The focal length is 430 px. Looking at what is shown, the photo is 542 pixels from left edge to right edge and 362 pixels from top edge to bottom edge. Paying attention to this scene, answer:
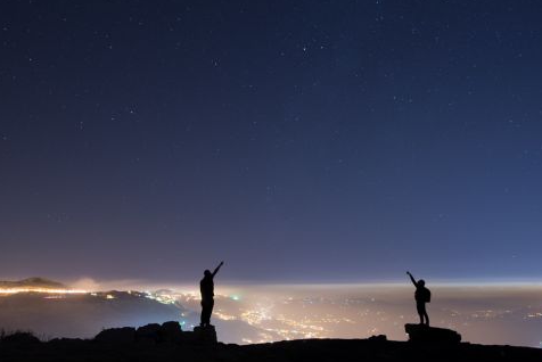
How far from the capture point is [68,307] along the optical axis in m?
73.2

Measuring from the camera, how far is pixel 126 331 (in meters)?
13.5

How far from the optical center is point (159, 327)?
14.0 metres

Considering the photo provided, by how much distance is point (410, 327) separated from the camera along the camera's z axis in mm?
16227

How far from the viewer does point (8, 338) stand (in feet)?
38.0

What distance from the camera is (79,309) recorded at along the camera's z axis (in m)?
74.9

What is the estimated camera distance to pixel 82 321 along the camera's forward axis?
68.9m
